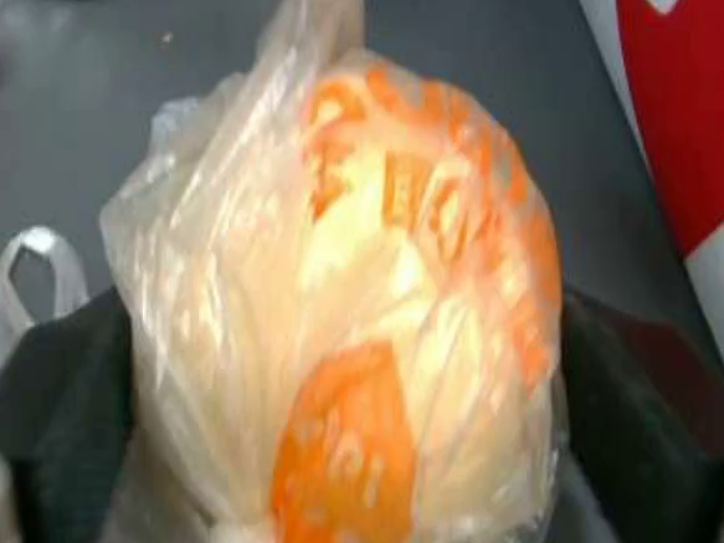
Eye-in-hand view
Estimate the true distance between the point at (x=246, y=486) and the point at (x=668, y=400). Roughly is fine. 0.07 metres
I'd like the distance from the camera to the point at (x=507, y=395). Roughly is fine. 0.07 metres
If I'm looking through this camera, how far away is the point at (x=246, y=486)? Roughly is fine. 0.08 metres
What distance is the point at (x=76, y=370) from the camera at? Roughly is fine. 0.09 metres
